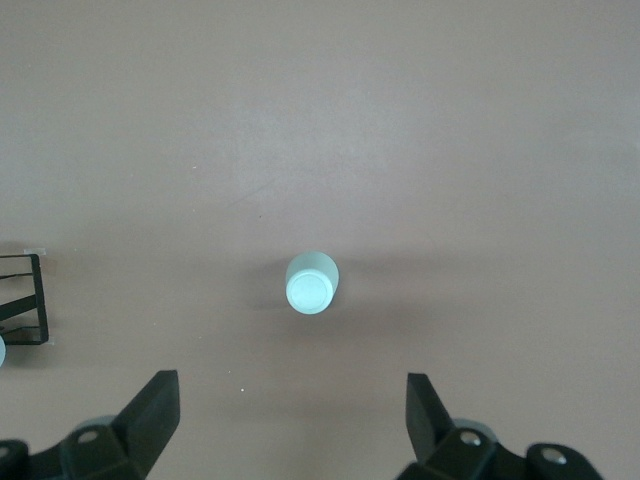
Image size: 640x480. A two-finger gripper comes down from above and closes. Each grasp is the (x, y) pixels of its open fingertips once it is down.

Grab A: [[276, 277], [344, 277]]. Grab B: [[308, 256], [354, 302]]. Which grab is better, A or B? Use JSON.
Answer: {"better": "A", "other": "slips"}

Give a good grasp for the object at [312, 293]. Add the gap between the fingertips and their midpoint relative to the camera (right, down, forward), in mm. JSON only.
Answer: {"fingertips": [[281, 277], [341, 287]], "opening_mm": 76, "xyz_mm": [-14, 52, 486]}

